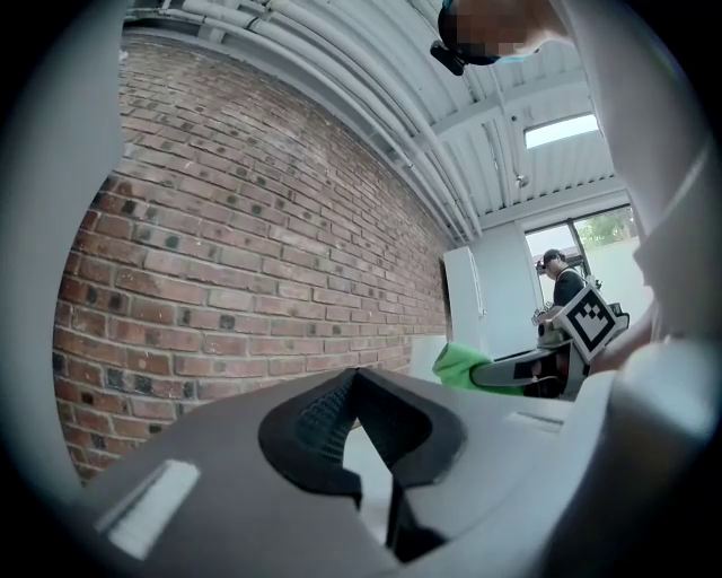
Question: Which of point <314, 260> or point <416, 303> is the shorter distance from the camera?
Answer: Point <314, 260>

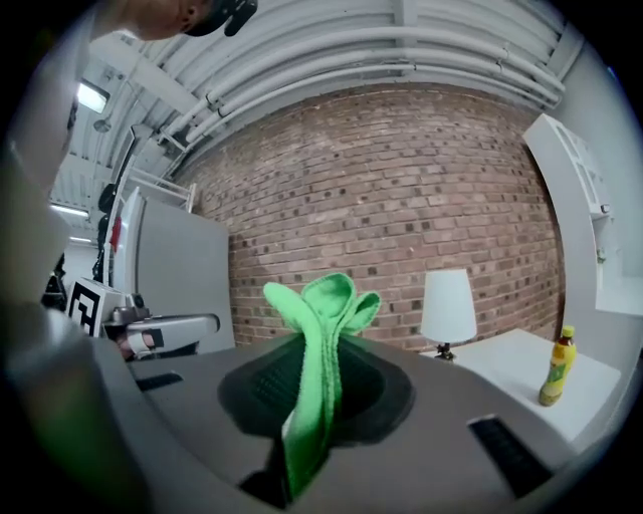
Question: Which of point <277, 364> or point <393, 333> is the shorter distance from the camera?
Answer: Point <277, 364>

